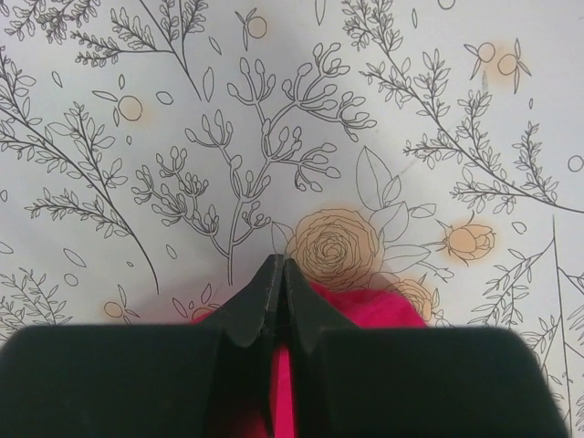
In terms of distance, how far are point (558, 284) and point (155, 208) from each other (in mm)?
173

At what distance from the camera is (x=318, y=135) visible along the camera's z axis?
134mm

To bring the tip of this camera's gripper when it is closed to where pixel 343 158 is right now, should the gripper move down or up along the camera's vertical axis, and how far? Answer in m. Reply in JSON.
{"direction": "up", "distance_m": 0.042}

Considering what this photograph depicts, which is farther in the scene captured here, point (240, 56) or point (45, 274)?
point (45, 274)

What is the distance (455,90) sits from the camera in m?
0.13

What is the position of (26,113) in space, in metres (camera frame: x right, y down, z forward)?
(-0.098, -0.041, 0.134)

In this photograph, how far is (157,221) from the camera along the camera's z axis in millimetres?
147

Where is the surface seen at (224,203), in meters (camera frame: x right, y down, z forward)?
(-0.024, -0.008, 0.144)

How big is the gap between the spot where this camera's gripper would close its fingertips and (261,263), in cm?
0.9

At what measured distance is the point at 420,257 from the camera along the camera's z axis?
149 mm

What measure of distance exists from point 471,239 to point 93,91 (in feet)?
0.52

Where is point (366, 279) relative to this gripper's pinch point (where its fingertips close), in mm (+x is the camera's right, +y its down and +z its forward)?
(36, 7, 4)

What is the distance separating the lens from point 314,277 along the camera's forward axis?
154mm

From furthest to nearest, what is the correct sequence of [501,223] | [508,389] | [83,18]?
1. [501,223]
2. [83,18]
3. [508,389]

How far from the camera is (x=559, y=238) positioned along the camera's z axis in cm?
14.5

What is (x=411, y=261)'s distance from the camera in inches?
5.91

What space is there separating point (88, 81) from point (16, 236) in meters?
0.07

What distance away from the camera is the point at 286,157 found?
137 mm

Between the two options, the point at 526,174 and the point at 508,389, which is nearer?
the point at 508,389

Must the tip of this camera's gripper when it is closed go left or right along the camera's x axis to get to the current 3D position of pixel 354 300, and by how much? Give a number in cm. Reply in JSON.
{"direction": "right", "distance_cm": 3.1}

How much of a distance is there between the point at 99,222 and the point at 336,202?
0.10 m

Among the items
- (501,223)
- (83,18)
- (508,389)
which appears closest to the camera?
(508,389)

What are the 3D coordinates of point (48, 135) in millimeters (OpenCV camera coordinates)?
(-91, -33, 136)

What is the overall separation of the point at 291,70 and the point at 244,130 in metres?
0.03

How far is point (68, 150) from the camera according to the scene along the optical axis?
0.452ft

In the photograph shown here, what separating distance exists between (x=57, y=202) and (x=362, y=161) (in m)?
0.12
